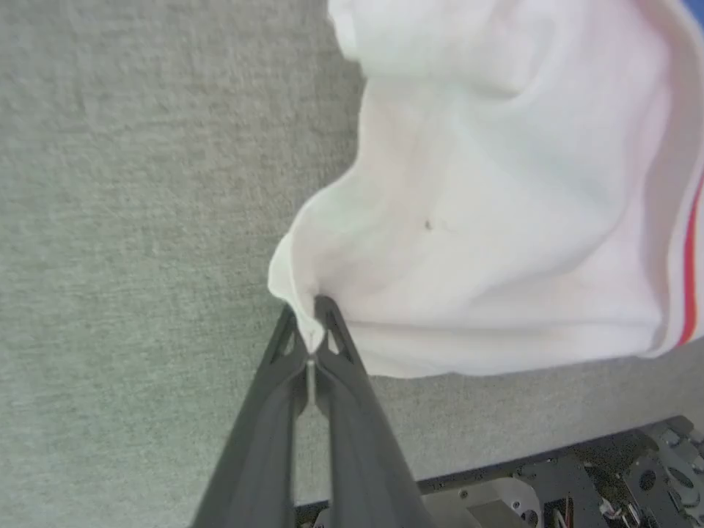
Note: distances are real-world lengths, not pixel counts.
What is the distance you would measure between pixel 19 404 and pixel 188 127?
0.091 meters

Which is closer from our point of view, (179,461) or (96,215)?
(96,215)

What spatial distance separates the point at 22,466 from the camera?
96 millimetres

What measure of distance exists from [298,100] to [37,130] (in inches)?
2.56

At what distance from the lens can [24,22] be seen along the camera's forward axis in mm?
78

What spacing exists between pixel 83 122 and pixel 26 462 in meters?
0.101

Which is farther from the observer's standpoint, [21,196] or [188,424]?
[188,424]

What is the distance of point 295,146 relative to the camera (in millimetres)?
98

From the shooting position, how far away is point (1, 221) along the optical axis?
3.26 inches

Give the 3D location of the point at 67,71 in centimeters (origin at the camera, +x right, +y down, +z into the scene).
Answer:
(-6.9, -4.7, 8.2)

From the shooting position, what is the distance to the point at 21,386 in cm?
9.1

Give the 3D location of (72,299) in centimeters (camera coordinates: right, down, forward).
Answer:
(-7.5, 0.9, 9.0)

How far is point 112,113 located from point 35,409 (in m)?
0.086

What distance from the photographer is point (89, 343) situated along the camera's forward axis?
0.306 feet

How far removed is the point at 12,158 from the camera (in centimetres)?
8.1

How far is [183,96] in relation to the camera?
0.089m

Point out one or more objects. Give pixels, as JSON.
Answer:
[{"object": "sleeve", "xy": [482, 220]}]
